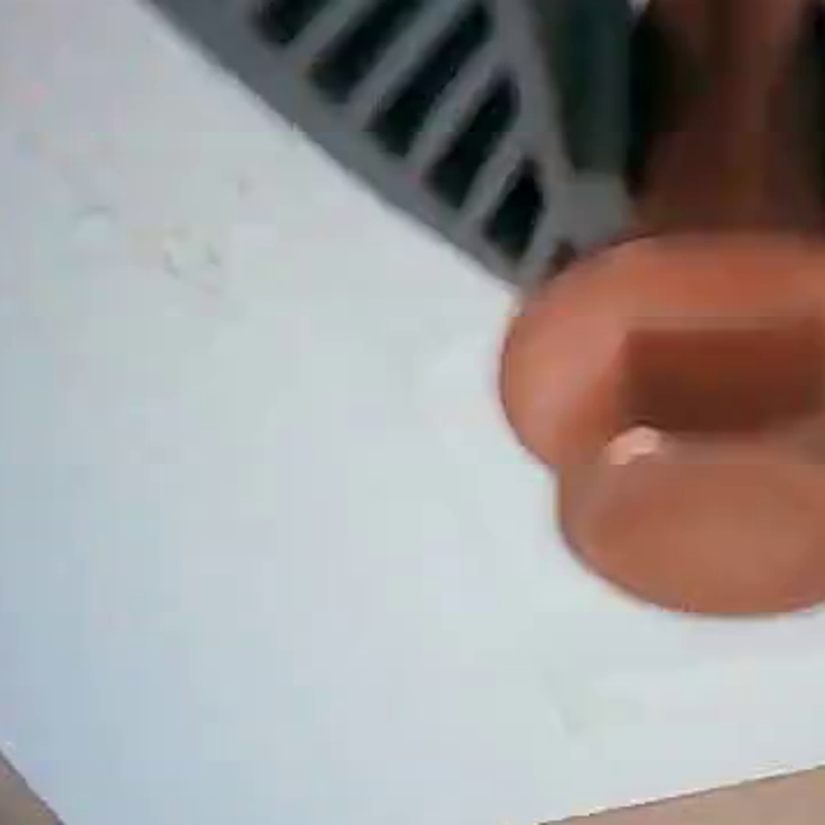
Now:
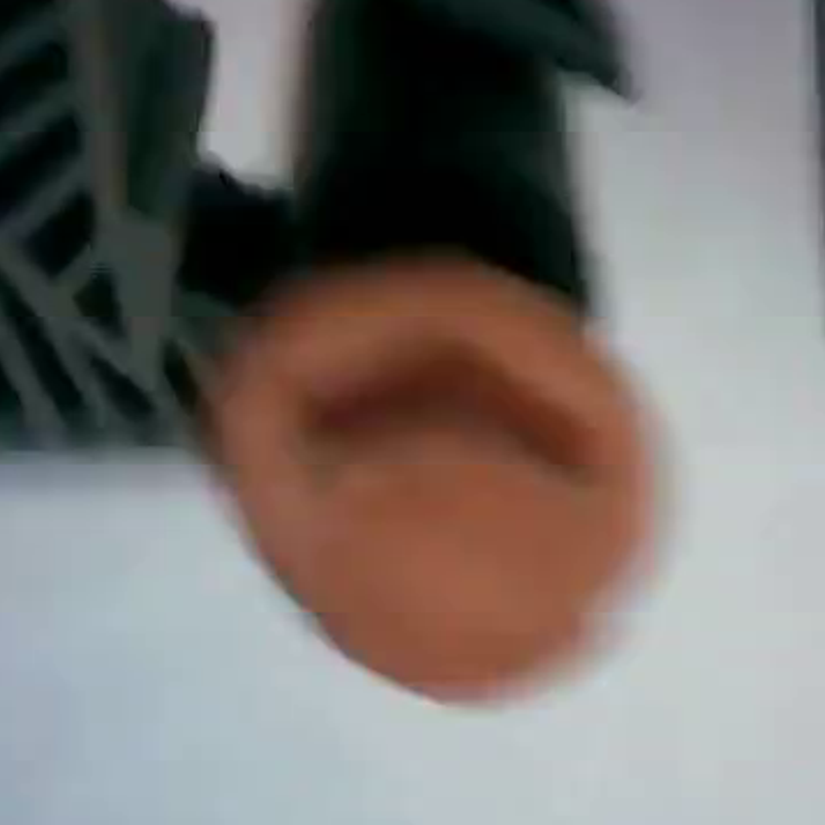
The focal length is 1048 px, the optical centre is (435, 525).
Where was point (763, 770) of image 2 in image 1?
out of view
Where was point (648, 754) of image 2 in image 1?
out of view
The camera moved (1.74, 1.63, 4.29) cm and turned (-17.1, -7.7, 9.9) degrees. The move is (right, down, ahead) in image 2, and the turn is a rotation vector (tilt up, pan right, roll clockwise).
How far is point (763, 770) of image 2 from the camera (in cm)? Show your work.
Same point in image 1: out of view, so can't triangulate
Depth by eye ≈ 24.6 cm
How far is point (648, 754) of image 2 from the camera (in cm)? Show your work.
Same point in image 1: out of view, so can't triangulate
Depth by eye ≈ 24.3 cm
